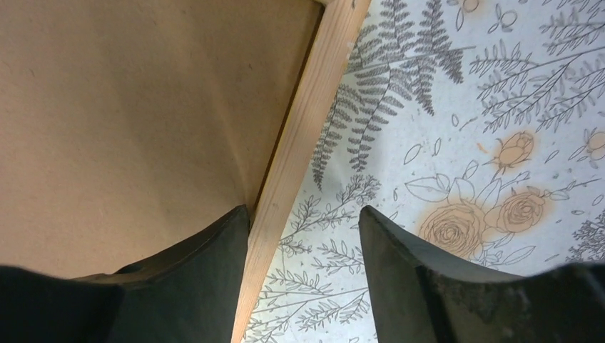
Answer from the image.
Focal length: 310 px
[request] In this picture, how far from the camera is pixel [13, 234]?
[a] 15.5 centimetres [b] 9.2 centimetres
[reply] [a]
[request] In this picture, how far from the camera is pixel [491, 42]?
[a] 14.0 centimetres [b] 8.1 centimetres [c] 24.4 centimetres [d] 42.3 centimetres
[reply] [a]
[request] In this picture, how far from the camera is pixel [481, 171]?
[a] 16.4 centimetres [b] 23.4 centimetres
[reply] [a]
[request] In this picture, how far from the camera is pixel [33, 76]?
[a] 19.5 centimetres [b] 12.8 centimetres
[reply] [b]
